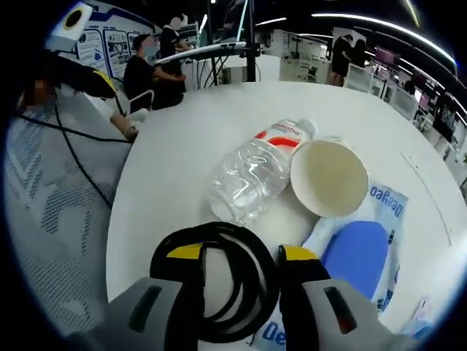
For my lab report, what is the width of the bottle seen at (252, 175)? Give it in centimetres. Approx. 5.4 cm.
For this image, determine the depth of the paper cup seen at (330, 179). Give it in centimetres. Approx. 11.3 cm.
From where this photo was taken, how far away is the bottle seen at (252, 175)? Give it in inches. Approx. 5.0 in.
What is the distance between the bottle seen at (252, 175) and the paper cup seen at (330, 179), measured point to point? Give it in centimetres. Approx. 6.6 cm.
